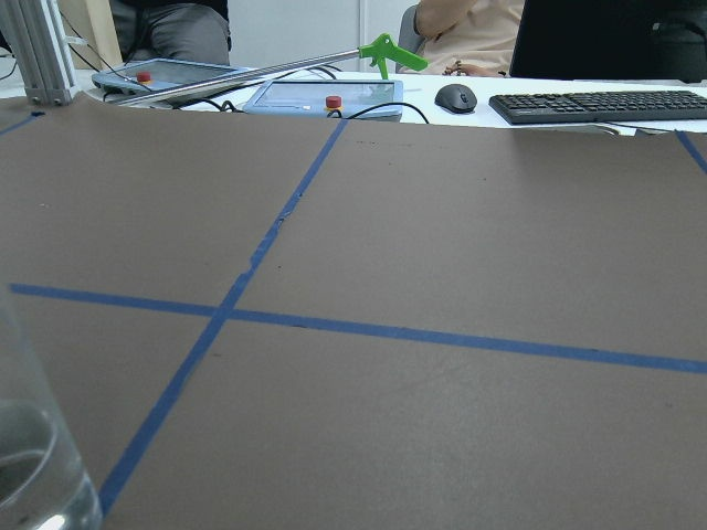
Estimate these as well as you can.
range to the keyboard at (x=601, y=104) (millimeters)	1001
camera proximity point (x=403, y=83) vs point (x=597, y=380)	point (x=597, y=380)
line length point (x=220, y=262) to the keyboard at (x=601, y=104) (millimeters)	906
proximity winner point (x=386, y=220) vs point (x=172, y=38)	point (x=386, y=220)
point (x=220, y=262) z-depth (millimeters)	384
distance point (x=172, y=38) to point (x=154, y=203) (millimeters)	1275
